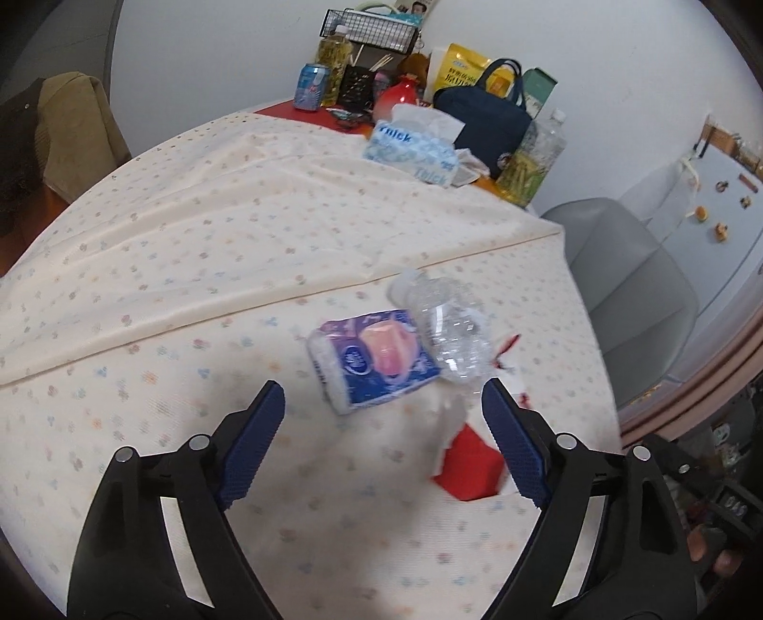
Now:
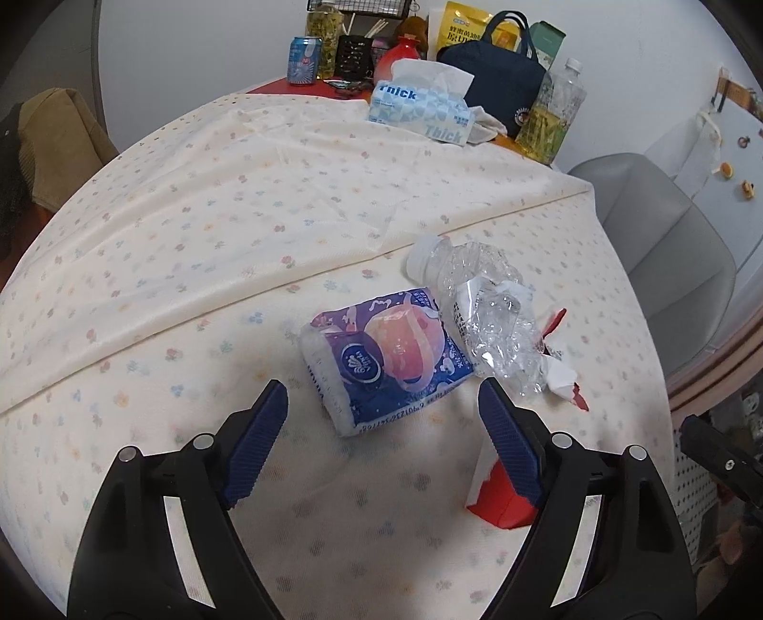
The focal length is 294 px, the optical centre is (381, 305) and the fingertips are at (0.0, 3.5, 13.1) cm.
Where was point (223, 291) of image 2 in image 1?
[246, 297]
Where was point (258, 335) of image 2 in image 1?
[273, 335]
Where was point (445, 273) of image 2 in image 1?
[422, 299]
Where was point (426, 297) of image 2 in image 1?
[406, 316]
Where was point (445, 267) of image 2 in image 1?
[422, 295]
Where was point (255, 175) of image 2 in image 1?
[267, 200]
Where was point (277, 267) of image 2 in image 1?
[291, 282]
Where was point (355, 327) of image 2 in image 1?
[353, 334]
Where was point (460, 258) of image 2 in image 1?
[434, 288]
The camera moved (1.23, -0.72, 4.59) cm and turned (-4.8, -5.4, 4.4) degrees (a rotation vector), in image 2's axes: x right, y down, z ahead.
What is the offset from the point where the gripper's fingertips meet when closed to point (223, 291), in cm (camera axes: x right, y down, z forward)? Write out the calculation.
Same point in image 1: (246, 297)
Lens distortion: too large to triangulate
Depth by eye ≈ 14.3 cm
Right of the camera ≈ -8.6 cm
Down from the camera ≈ -0.8 cm
Offset = (right, down, depth) − fingertips = (-8.6, -0.8, 14.3) − (0.0, 3.5, 13.1) = (-8.6, -4.3, 1.2) cm
Would closing now pinch that exact spot? no
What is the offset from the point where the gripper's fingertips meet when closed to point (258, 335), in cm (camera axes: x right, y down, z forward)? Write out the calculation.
Same point in image 1: (273, 335)
Lens distortion: small
Corrected for the turn = (273, 335) rotated by (4.8, 5.4, -4.4) degrees = (306, 317)
Parallax in x = 306 − 258 = 48 px
Pixels from centre = 306 − 381 = -75 px
Depth = (focal length × move right − pixels from centre × move ahead) / parallax = (294 × 1.23 − (-75) × 4.59) / 48 = (361.62 − (-344.25)) / 48 = 705.87 / 48 = 14.7 cm
Right of the camera ≈ -6.6 cm
Down from the camera ≈ 1.6 cm
Offset = (right, down, depth) − fingertips = (-6.6, 1.6, 14.7) − (0.0, 3.5, 13.1) = (-6.6, -1.9, 1.6) cm
Would closing now pinch that exact spot? no
